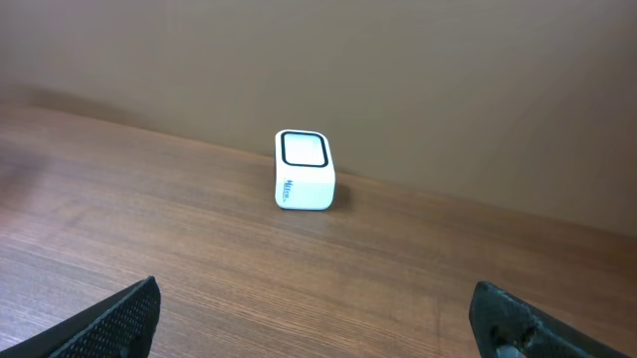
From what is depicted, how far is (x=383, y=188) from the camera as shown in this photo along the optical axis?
59.9cm

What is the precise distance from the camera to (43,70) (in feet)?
2.342

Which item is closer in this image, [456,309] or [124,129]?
[456,309]

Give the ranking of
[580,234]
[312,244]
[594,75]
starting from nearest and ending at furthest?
[312,244]
[594,75]
[580,234]

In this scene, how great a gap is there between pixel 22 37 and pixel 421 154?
0.873 metres

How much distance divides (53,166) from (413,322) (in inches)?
22.60

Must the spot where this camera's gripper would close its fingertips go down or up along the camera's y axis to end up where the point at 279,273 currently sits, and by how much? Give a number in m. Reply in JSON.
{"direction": "down", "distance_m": 0.073}

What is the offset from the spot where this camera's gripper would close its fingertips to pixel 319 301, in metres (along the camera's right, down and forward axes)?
(0.005, 0.094, 0.240)

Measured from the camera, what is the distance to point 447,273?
402 millimetres

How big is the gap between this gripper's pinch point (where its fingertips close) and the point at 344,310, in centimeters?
25.6

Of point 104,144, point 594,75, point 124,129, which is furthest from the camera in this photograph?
point 124,129

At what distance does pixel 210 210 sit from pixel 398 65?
379 millimetres

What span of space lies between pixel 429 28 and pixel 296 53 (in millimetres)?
223

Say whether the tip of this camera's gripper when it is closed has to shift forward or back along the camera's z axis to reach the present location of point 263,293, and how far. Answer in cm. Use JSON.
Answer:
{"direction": "forward", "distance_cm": 23.9}

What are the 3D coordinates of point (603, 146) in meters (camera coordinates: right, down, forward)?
(0.465, -0.051, 0.515)

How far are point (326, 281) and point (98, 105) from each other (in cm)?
67.3

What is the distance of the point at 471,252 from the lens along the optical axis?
17.80 inches

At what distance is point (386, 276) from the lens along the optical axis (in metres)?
0.383

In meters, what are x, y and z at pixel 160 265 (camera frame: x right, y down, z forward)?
(-0.169, 0.095, 0.350)

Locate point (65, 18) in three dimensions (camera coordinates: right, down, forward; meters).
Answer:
(-0.509, -0.326, 0.650)

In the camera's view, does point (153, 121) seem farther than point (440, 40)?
Yes

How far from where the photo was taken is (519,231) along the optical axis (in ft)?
1.715

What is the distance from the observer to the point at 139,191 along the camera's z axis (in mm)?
478

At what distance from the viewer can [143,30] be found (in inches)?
24.38

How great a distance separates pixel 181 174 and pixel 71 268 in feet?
0.781

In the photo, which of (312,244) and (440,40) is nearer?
(312,244)

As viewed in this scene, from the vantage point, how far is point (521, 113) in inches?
20.58
